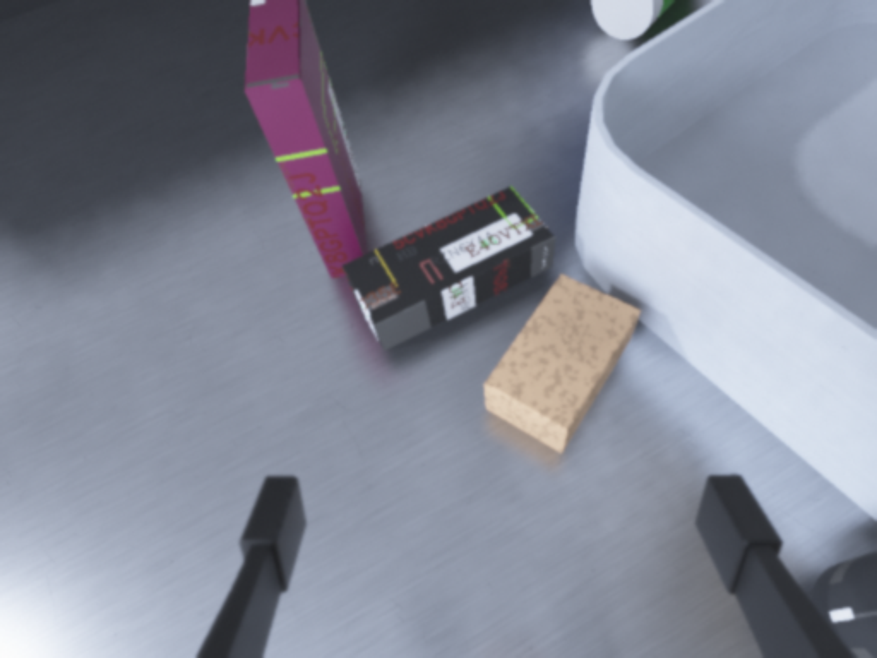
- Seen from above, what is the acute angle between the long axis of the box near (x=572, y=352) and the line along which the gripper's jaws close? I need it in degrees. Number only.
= 55
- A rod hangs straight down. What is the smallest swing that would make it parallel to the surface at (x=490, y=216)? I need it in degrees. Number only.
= 90
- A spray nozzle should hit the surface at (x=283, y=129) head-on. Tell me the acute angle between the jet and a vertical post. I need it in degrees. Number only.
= 90
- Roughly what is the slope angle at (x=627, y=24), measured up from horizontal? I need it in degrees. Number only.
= 90
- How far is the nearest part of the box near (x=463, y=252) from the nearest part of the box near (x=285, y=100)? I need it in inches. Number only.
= 0.3
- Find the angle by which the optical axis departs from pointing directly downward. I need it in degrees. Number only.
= 31
